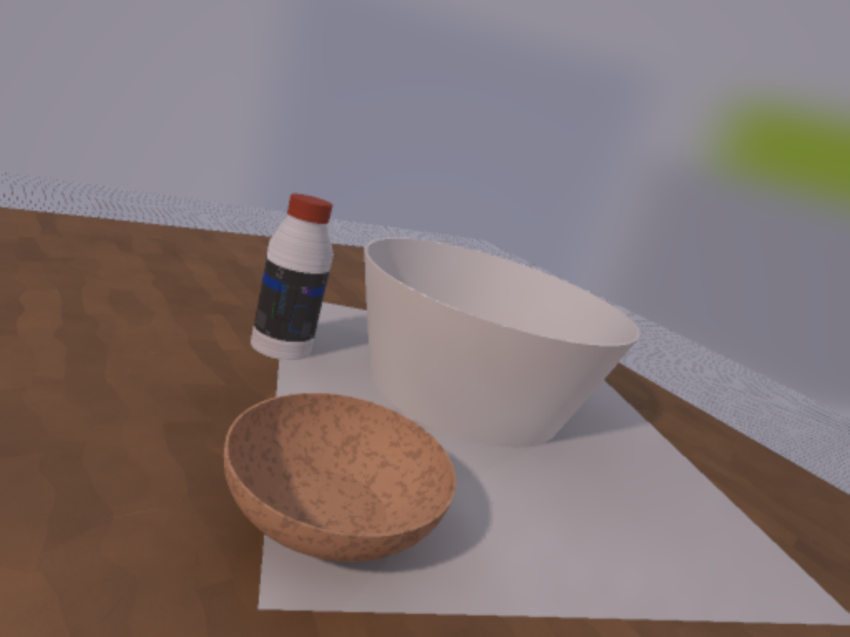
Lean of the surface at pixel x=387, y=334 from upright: 16°
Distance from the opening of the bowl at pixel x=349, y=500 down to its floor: 33 mm
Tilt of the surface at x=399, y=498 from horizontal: 34°
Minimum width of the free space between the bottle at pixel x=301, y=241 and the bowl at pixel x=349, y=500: 107 mm
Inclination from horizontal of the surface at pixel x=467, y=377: 74°
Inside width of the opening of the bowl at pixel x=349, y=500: 106 mm
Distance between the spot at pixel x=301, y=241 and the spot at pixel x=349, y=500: 183 mm
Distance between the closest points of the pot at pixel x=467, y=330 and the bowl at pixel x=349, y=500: 50 mm
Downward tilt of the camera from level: 18°
